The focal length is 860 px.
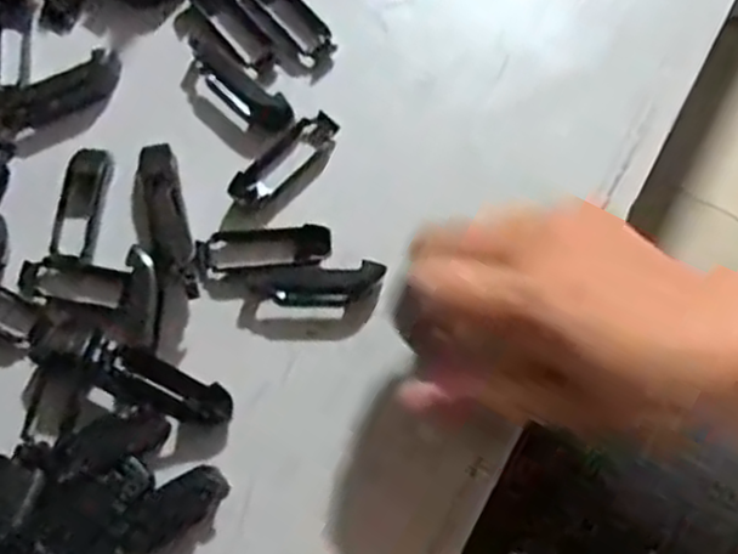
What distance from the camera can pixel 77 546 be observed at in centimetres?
31.9

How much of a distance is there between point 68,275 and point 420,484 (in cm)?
16.5

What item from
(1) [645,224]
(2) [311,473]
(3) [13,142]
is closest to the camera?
(2) [311,473]

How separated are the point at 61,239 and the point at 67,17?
0.347 ft

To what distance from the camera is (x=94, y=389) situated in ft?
1.092

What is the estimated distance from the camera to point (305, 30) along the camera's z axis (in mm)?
386

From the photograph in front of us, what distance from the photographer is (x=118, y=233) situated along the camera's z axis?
0.352 m

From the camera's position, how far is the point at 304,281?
353 millimetres

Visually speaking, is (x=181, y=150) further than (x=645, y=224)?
No

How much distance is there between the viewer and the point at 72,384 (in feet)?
1.086

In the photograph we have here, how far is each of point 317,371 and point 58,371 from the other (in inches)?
3.97

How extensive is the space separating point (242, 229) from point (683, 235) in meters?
0.727

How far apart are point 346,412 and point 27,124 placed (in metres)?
0.185

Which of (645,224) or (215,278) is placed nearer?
(215,278)

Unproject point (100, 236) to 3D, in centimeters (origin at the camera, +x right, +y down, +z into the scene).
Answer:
(-11.1, -1.7, 35.2)

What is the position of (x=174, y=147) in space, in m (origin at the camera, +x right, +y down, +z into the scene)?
(-0.084, -0.056, 0.370)

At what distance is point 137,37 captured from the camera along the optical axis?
0.382 metres

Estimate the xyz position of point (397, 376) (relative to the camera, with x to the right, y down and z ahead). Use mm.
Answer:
(11, 40, 345)

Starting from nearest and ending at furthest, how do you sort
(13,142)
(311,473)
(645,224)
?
(311,473) → (13,142) → (645,224)

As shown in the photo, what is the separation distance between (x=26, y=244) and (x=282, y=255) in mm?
104

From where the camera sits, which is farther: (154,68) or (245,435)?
(154,68)

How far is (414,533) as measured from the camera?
33.0cm

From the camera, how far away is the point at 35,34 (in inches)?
14.94
